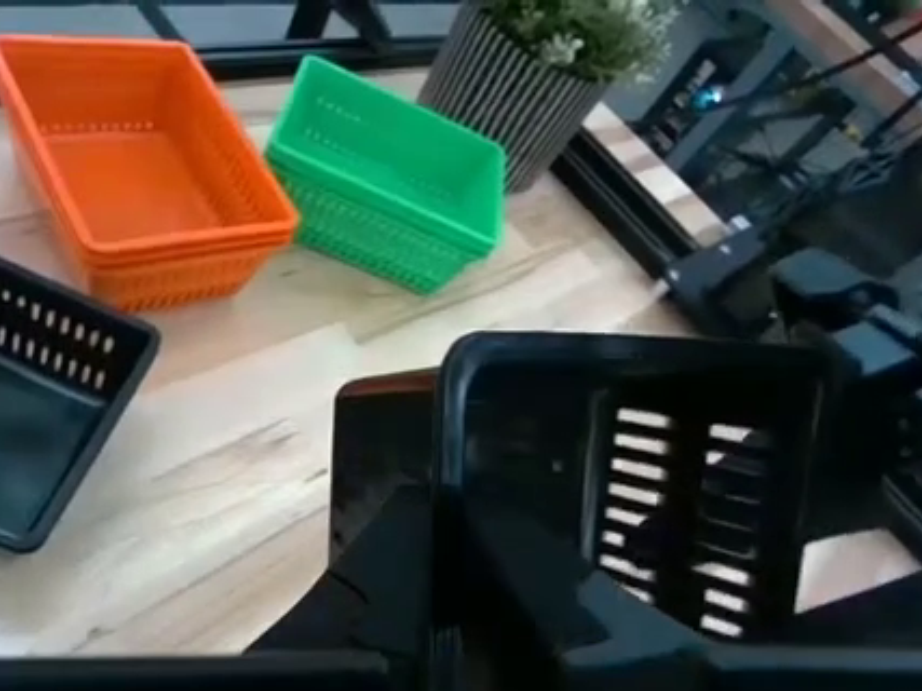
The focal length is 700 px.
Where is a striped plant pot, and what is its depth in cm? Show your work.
Pixel: (519, 100)
Opposite edges: (436, 59), (566, 144)
Size in pixels = √((566 − 436)² + (144 − 59)²) = 155 px
Actual size ≈ 12.7 cm
Distance from the camera = focal length × actual size ÷ size in pixels = 700 × 12.7 ÷ 155 = 57.4 cm
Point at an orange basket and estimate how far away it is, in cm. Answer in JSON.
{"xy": [150, 173], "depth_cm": 43.9}
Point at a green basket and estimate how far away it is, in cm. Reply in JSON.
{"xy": [365, 197], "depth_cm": 42.2}
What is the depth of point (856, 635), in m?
0.144
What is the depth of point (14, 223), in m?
0.390
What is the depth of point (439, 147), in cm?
50.5
